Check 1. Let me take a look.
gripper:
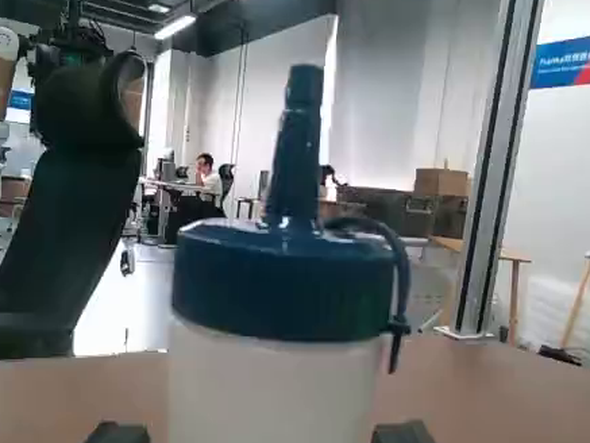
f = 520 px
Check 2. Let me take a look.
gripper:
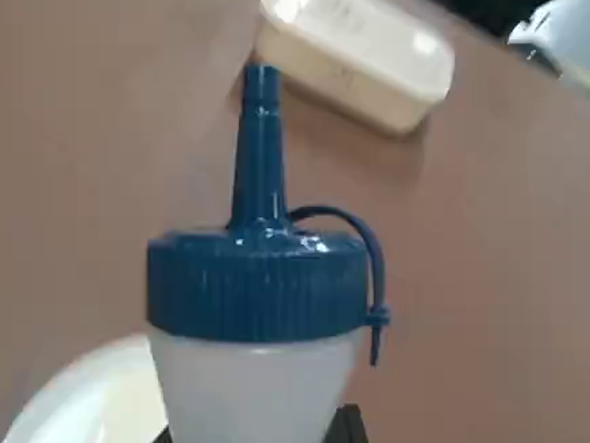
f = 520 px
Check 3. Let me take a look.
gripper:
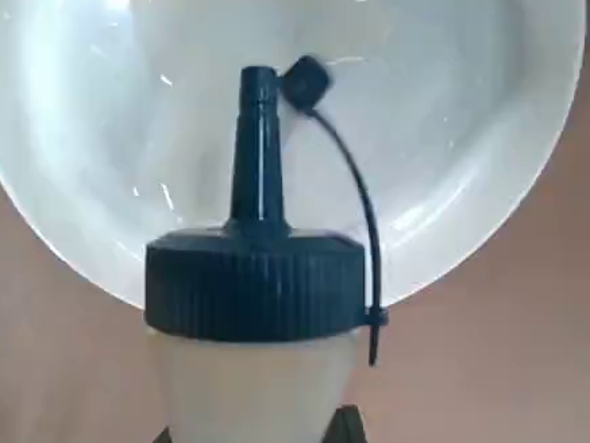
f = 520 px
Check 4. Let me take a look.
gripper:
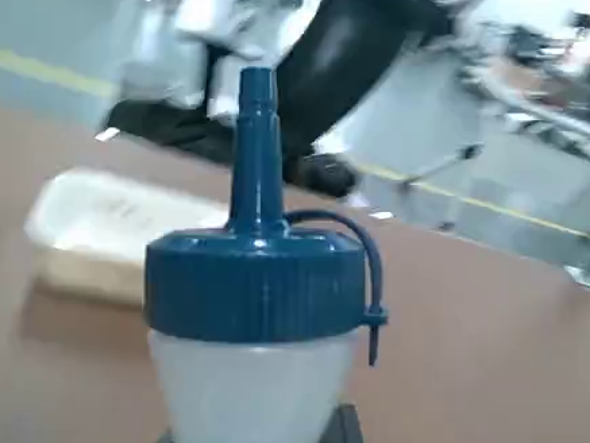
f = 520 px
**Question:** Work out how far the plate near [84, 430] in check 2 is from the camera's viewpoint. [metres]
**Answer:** About 0.27 metres.

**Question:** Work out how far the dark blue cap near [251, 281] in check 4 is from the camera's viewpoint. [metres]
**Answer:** It's about 0.09 metres away.

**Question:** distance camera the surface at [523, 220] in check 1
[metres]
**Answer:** Depth: 3.56 metres.

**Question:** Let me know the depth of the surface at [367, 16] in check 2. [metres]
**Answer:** The depth is 0.53 metres.

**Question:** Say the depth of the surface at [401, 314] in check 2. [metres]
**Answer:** About 0.41 metres from the camera.

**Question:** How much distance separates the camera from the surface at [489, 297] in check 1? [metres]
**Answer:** The depth is 0.71 metres.

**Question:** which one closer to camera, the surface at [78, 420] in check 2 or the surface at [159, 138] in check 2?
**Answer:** The surface at [78, 420] in check 2 is nearer the lens.

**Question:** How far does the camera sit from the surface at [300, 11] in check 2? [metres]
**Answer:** Somewhere near 0.49 metres.

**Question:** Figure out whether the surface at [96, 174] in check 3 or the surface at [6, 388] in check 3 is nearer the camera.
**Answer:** Looks like the surface at [96, 174] in check 3.

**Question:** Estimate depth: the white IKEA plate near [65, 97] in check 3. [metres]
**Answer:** Roughly 0.16 metres from the viewpoint.

